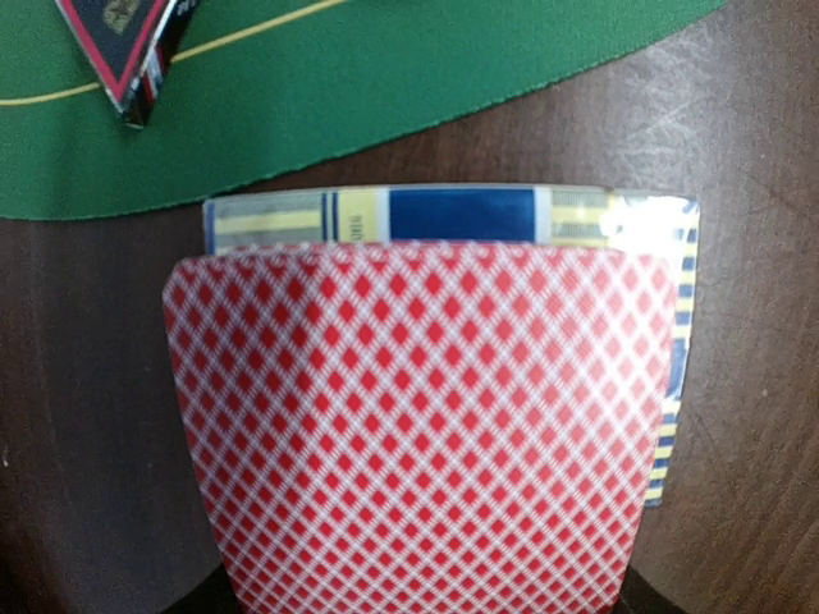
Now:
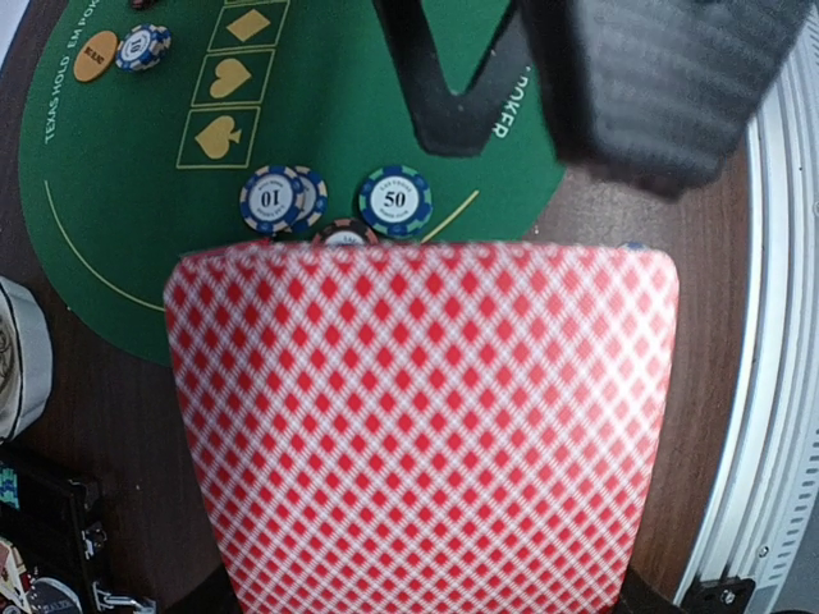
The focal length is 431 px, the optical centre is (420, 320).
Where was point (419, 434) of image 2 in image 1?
moved
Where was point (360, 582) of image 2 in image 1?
moved
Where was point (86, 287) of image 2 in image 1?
out of view
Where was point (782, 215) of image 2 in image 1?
out of view
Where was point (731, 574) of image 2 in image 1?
out of view
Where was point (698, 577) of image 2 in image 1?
out of view
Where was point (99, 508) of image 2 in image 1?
out of view
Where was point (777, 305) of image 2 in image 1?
out of view
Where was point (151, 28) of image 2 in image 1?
out of view
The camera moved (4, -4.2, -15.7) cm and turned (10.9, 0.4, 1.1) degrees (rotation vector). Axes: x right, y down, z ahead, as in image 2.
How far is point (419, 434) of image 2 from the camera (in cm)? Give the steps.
Same point in image 1: it moved, so can't triangulate
Estimated depth ≈ 4.9 cm
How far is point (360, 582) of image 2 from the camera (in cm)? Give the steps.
Same point in image 1: it moved, so can't triangulate
Estimated depth ≈ 5.5 cm
